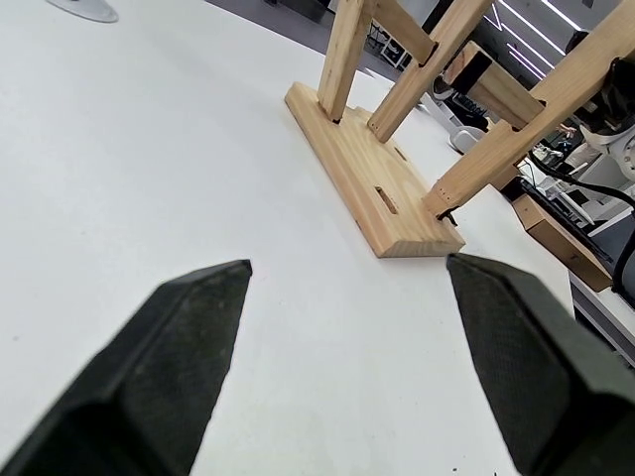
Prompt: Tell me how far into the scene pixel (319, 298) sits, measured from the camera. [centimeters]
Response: 19.7 centimeters

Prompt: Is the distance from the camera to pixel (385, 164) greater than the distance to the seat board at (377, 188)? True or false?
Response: true

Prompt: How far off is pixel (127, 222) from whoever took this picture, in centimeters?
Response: 15.6 centimeters

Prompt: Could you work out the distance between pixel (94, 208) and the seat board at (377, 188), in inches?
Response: 8.5 inches

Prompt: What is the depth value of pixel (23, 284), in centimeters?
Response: 11.5 centimeters

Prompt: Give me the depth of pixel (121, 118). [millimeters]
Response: 201 millimeters

